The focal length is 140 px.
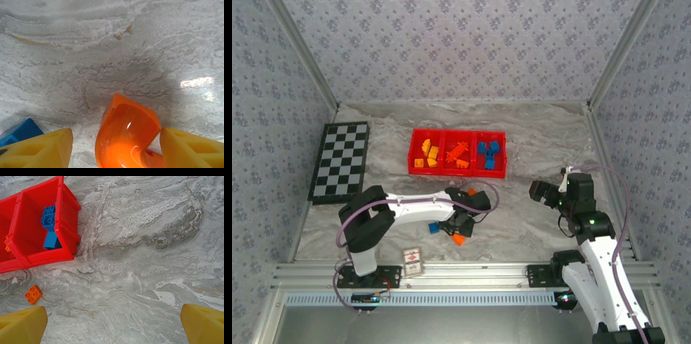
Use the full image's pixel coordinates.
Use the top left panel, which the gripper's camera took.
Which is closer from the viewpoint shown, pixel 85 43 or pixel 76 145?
pixel 85 43

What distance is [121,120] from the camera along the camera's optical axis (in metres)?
0.082

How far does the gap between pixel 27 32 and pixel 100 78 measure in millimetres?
54

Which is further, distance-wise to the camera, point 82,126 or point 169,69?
point 82,126

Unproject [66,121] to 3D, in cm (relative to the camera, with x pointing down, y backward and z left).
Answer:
(2.8, -10.4, 3.6)

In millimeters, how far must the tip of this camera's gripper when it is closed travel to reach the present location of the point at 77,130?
32

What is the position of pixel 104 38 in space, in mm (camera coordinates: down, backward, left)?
(-27, -81, 5)

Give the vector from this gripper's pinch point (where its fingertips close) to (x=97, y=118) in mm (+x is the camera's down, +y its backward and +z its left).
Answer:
(-10, -8, 13)

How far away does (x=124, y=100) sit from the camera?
0.280ft

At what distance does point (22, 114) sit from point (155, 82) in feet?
0.337

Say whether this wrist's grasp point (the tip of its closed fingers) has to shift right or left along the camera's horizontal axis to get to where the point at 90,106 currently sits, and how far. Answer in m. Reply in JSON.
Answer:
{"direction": "left", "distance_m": 0.018}

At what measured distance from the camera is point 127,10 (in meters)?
0.075

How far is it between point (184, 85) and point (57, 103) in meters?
0.088

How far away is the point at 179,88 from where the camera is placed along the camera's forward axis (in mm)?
88

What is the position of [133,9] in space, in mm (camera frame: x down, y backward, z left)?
(-41, -75, -11)

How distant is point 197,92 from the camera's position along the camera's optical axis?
3.46 inches

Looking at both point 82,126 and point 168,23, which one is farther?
point 82,126

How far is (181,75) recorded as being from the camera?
85 millimetres

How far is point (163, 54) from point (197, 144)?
2.05 inches

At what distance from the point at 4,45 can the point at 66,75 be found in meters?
0.044

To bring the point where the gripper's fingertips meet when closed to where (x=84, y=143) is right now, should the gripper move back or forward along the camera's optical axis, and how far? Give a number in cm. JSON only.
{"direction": "forward", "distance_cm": 1.7}

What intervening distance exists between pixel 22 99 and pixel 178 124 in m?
0.115

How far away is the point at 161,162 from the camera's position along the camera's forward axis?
101 mm

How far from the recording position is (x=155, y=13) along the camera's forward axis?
0.075 meters

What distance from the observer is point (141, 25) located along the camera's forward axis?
77 millimetres
